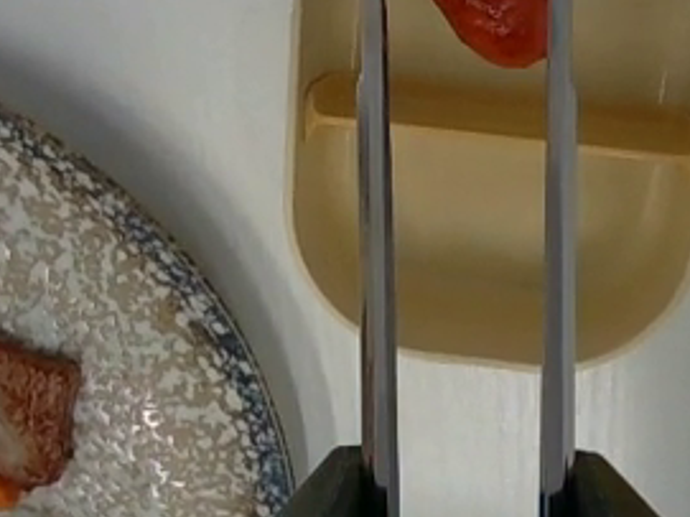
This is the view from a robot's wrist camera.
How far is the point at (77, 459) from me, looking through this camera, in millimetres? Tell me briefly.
The range from the camera to the point at (77, 459) is 323 mm.
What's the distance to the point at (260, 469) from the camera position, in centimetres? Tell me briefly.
From where the picture was taken, the point at (260, 469) is about 30.3 cm away.
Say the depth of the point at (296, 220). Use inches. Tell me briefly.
In this image, the depth of the point at (296, 220) is roughly 9.9 in.
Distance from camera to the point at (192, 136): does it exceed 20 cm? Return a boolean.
true
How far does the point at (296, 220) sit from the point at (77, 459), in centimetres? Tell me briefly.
The point at (296, 220) lies at a distance from the point at (77, 459) of about 12.6 cm.
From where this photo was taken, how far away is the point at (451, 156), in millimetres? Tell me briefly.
The point at (451, 156) lies at roughly 277 mm from the camera.
